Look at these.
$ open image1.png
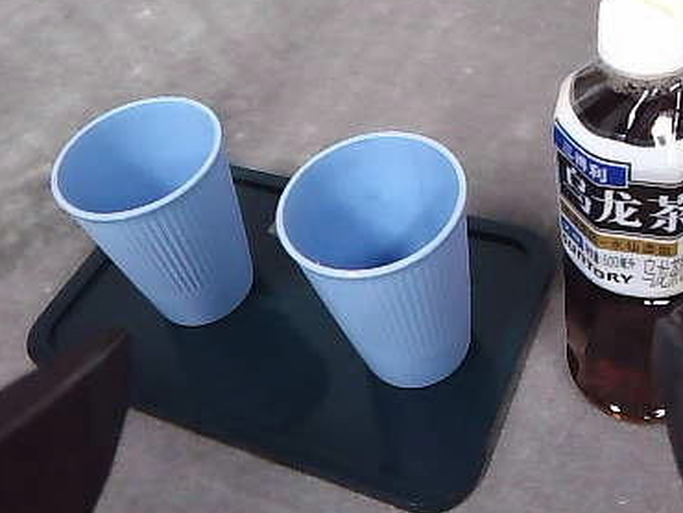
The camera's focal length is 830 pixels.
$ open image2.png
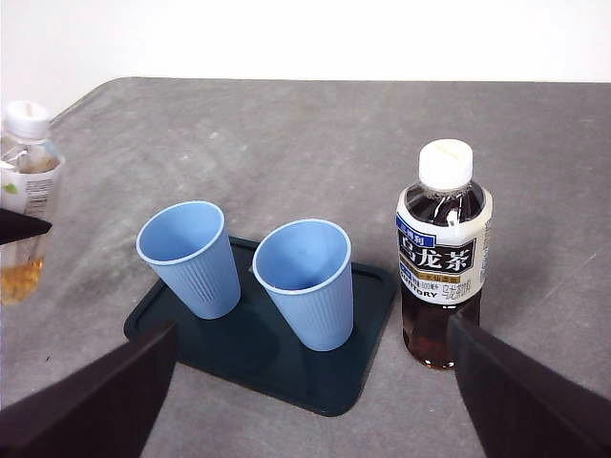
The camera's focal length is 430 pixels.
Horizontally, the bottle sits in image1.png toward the right.
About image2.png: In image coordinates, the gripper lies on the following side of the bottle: left.
